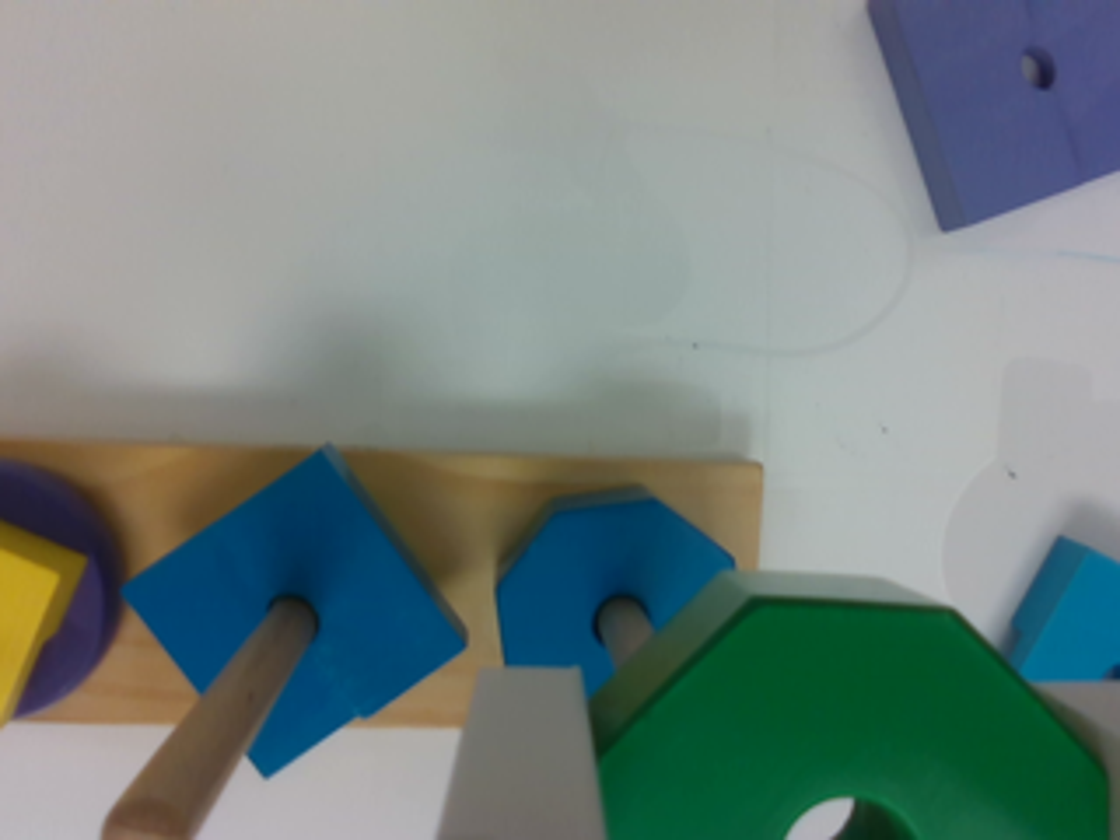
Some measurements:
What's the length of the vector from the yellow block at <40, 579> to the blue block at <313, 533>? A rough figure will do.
The distance separating the yellow block at <40, 579> and the blue block at <313, 533> is roughly 7 cm.

